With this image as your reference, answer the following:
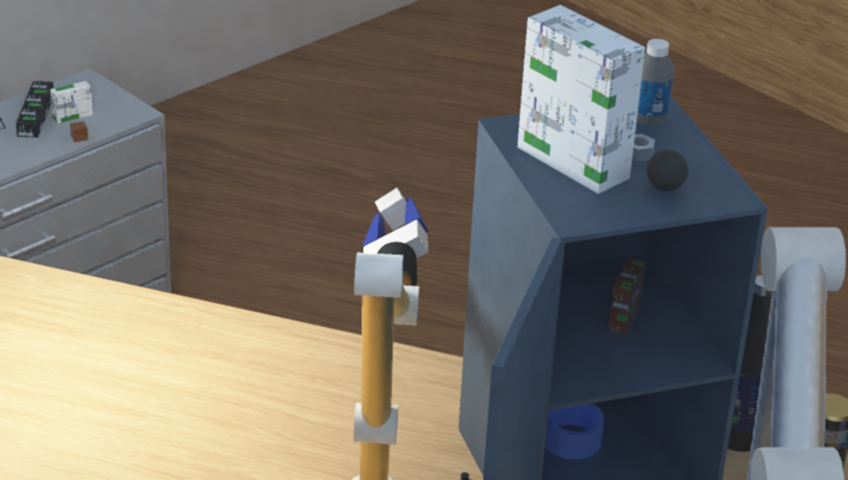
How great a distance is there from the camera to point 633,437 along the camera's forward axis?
301.9 centimetres

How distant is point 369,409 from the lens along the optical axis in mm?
2735

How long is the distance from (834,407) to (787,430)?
0.641 metres

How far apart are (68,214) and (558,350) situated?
1734 mm

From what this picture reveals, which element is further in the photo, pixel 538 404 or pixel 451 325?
pixel 451 325

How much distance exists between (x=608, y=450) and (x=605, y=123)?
26.89 inches

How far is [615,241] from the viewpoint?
115.02 inches

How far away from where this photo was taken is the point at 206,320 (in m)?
3.246

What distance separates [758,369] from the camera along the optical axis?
9.594 feet

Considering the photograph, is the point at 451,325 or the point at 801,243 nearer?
the point at 801,243

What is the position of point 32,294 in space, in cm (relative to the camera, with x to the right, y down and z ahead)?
(-67.3, 9.4, 328.7)

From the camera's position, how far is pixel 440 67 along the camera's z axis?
560.2cm

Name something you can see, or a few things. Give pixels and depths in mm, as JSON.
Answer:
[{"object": "box", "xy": [580, 97], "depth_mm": 2527}]

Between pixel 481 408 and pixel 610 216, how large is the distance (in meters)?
0.498

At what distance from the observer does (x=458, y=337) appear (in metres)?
4.496

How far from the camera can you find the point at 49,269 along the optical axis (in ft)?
10.997

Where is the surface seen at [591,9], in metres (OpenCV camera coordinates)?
(0.520, -0.716, 5.942)
